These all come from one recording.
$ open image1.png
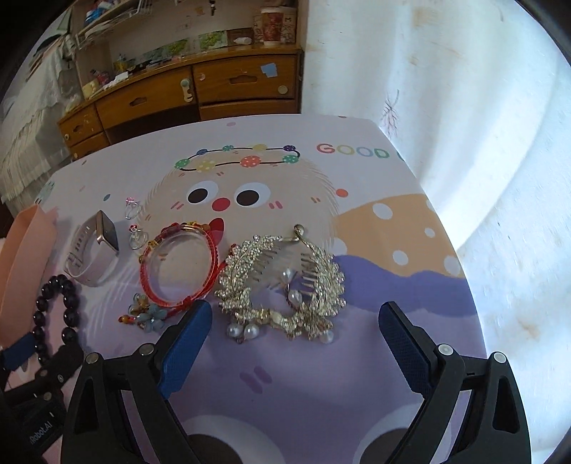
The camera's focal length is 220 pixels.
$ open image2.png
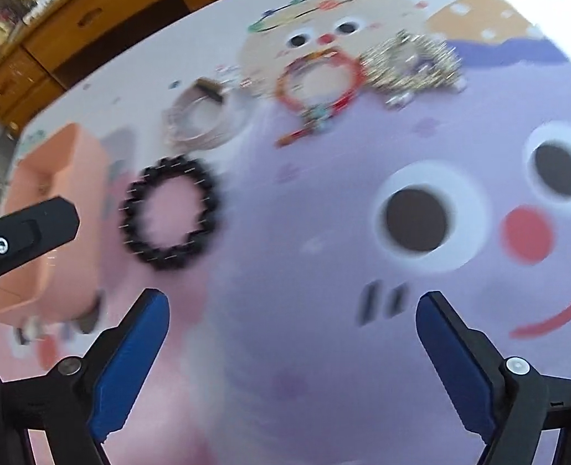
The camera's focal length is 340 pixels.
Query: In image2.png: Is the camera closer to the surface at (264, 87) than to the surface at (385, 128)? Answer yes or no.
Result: no
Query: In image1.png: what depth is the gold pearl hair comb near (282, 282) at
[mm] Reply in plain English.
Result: The gold pearl hair comb near (282, 282) sits 131 mm from the camera.
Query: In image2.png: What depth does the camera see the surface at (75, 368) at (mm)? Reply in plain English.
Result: Looking through the camera, the surface at (75, 368) is about 69 mm away.
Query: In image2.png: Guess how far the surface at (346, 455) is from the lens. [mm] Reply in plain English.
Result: The distance from the camera to the surface at (346, 455) is 143 mm.
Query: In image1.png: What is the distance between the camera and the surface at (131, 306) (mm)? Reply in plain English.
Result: Seen from the camera, the surface at (131, 306) lies at a depth of 105 mm.
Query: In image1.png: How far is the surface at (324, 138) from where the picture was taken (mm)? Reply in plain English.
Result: The depth of the surface at (324, 138) is 229 mm.
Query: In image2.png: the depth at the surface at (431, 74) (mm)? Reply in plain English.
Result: The depth at the surface at (431, 74) is 198 mm.
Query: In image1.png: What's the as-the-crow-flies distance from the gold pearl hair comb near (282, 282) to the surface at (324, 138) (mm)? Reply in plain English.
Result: As the crow flies, the gold pearl hair comb near (282, 282) to the surface at (324, 138) is 179 mm.
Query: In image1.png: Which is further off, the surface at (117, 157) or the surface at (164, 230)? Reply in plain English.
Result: Between the surface at (117, 157) and the surface at (164, 230), the one lying at greater depth is the surface at (117, 157).
